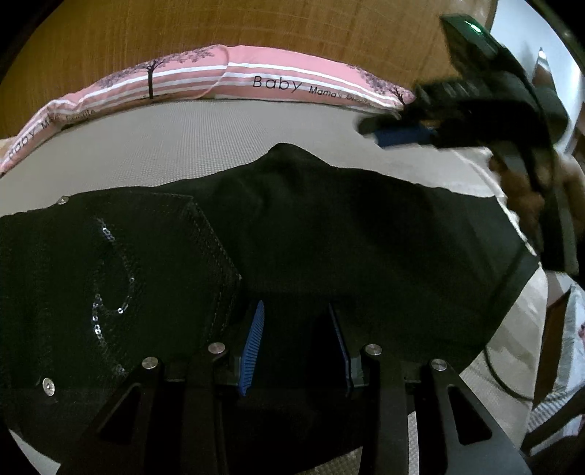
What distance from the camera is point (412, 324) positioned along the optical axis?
13.0cm

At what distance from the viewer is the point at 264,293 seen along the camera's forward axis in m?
0.121

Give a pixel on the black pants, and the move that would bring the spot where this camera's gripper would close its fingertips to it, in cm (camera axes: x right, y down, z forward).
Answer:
(329, 226), offset (2.5, -4.9, 2.1)

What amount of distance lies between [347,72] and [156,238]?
53.8 cm

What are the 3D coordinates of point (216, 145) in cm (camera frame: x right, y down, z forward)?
(-9.1, -12.0, 23.7)

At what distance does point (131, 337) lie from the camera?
0.279ft

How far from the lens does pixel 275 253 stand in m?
0.134

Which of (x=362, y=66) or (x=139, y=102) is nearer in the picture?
(x=139, y=102)

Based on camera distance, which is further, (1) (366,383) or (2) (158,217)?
(2) (158,217)

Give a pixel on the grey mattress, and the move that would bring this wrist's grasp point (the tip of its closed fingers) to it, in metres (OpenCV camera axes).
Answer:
(183, 145), offset (-0.130, -0.154, 0.094)

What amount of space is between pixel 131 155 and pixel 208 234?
18.8 cm

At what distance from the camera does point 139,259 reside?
10.5cm

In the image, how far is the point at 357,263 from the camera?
0.143 meters

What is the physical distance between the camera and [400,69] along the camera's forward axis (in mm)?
496

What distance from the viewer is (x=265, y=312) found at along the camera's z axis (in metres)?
0.116

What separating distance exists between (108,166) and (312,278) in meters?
0.257

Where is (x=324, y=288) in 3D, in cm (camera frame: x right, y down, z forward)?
(1.9, 2.4, 13.1)

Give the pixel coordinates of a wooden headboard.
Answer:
(255, 26)

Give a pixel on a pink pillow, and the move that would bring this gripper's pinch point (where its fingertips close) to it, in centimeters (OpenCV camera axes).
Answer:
(255, 80), offset (-6.8, -33.8, 19.5)

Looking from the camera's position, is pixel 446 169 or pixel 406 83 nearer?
pixel 446 169
